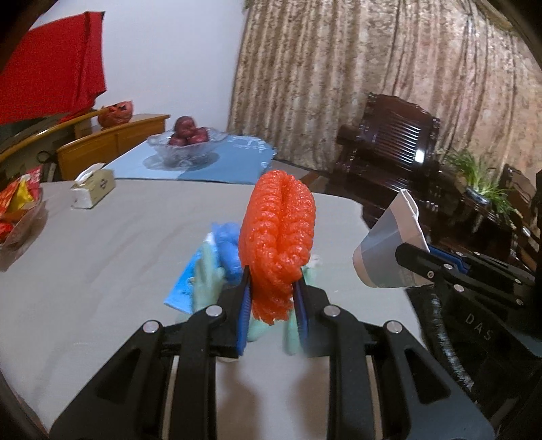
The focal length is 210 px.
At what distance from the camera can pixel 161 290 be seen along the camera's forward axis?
0.245 meters

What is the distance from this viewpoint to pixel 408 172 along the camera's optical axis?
147.2cm

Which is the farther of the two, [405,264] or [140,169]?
[140,169]

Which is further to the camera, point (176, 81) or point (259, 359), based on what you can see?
point (176, 81)

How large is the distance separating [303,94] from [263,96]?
0.469 m

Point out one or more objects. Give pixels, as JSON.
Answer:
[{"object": "orange foam net", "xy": [277, 237]}]

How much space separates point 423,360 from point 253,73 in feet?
8.614

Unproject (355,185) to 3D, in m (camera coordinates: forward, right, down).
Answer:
(1.256, 0.530, -0.234)

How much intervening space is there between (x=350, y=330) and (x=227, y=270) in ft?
0.754

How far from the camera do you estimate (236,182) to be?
543 mm

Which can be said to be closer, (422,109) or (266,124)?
(422,109)

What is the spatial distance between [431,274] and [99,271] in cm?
40.6

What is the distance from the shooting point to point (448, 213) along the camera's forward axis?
3.932 feet

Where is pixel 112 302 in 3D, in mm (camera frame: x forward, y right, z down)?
(206, -219, 111)

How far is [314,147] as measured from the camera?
2.109 metres

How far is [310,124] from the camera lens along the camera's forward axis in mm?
2007

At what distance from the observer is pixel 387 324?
0.206 feet

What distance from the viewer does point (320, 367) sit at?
19.1 centimetres
